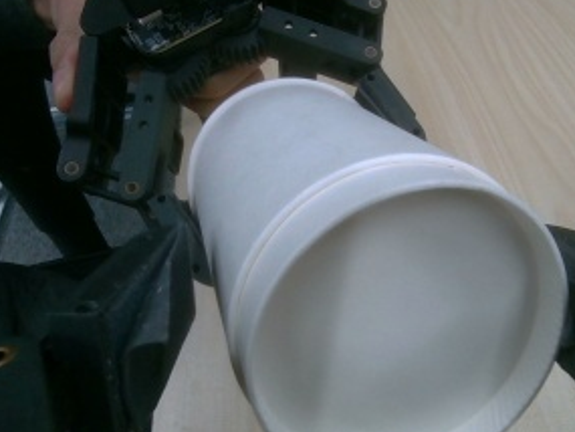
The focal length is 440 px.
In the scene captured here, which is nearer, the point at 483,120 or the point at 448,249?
the point at 448,249

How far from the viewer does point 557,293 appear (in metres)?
0.071

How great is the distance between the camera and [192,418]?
0.735 ft

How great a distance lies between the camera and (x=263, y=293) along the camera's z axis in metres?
0.064

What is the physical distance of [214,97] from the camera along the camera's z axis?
20.2 cm

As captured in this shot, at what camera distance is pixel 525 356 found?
7.5 cm

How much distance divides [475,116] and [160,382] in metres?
0.296

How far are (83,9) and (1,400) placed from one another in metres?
0.164

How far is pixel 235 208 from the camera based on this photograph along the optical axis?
0.081 metres

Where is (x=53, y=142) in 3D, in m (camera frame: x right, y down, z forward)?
(-0.209, -0.066, 0.407)

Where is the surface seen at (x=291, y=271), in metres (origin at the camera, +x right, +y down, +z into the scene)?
(0.001, 0.008, 0.066)

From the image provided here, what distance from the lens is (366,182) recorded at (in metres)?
0.062

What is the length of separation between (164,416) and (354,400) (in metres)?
0.182

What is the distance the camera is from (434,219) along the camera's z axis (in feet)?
0.217

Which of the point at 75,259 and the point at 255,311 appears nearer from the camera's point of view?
the point at 255,311

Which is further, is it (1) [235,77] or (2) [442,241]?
(1) [235,77]

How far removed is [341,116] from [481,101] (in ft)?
0.862
